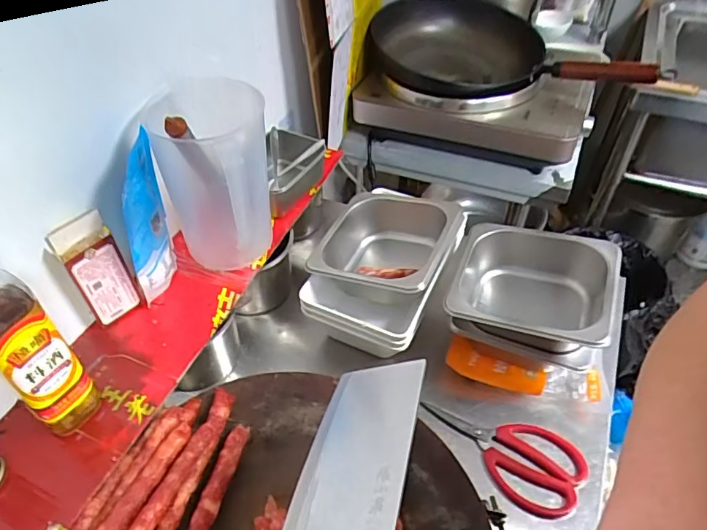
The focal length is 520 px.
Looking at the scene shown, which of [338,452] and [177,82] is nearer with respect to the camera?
[338,452]

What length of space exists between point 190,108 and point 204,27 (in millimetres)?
292

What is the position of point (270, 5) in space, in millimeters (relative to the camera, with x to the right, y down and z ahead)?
(-123, -384, 764)

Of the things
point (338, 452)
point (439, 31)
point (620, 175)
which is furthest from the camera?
point (620, 175)

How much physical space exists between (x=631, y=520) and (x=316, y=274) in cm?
46.5

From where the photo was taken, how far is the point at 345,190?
51.15 inches

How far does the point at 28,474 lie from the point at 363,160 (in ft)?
2.82

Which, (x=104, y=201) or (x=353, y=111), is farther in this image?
(x=353, y=111)

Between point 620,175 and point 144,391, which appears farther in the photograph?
point 620,175

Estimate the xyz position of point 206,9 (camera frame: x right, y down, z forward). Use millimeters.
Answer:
(-242, -419, 839)

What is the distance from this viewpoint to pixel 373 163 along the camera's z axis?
1.14m

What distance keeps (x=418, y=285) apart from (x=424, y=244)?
15.7cm

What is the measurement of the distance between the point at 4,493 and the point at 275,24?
70.4 cm

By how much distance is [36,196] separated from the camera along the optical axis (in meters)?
0.77

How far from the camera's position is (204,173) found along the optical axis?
0.58 m

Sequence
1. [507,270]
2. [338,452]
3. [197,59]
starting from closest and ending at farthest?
[338,452] < [507,270] < [197,59]

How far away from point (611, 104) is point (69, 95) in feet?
3.94

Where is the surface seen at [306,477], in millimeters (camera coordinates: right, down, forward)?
(-33, 148, 364)

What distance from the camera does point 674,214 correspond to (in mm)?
1734

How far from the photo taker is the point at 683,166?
1.34m

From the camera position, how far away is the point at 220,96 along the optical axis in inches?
24.42

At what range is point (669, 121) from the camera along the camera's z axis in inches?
50.51

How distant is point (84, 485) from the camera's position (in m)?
0.56
